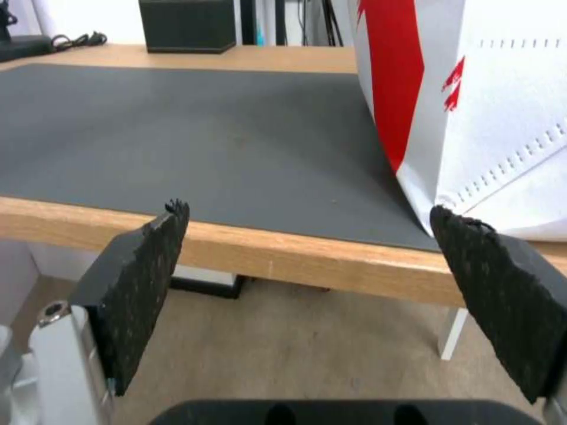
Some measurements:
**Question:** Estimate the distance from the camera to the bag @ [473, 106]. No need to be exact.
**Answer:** 186 millimeters

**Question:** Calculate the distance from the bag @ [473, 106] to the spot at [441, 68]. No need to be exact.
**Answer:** 28 millimeters

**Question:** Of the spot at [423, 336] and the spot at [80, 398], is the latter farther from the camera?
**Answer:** no

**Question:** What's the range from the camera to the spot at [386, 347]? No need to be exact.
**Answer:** 1070 millimeters

